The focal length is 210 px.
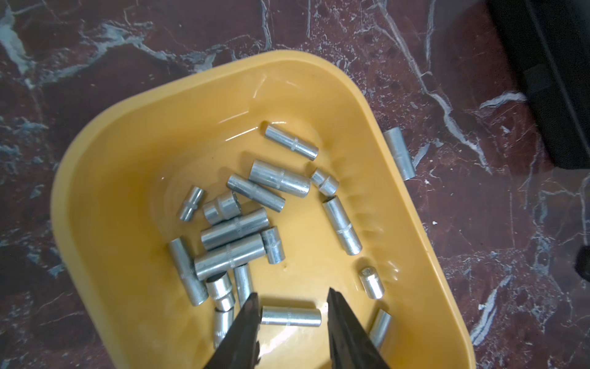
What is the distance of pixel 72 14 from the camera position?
0.149 m

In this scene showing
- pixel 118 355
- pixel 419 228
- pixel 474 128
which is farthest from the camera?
pixel 474 128

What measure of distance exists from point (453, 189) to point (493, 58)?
173 mm

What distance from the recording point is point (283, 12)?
190 mm

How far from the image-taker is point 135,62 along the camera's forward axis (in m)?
0.156

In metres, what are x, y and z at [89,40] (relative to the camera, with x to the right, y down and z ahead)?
(-0.149, -0.098, 0.150)

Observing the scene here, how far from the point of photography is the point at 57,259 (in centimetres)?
13.5

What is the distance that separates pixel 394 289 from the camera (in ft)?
0.579

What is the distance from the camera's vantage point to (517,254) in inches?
9.50

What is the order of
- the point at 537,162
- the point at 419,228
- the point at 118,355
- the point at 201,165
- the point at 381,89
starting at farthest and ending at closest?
1. the point at 537,162
2. the point at 381,89
3. the point at 201,165
4. the point at 419,228
5. the point at 118,355

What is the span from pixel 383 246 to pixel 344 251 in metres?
0.033

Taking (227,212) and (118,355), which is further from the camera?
(227,212)

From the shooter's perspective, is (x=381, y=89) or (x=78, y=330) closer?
(x=78, y=330)

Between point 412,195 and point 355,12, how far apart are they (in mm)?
184

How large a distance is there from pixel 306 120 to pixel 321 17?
0.106m

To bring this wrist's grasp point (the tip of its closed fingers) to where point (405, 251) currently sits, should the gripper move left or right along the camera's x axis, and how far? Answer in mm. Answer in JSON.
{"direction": "right", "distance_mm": 79}

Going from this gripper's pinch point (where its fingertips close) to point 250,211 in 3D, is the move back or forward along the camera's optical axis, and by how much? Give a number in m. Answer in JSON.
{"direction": "forward", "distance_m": 0.069}

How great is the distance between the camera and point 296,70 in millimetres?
123

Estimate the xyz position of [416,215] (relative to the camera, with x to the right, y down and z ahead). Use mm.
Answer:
(77, 19, 130)

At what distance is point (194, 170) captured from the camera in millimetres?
156

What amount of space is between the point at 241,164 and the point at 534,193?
13.97 inches

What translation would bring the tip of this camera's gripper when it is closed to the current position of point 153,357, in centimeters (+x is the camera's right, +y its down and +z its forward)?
(-6.7, 2.6, 0.2)

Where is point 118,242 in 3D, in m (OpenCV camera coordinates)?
(-0.091, 0.028, 0.106)

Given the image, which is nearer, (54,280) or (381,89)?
(54,280)

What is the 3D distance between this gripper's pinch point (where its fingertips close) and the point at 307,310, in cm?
8.0

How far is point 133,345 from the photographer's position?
0.090m

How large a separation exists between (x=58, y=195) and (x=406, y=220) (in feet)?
0.583
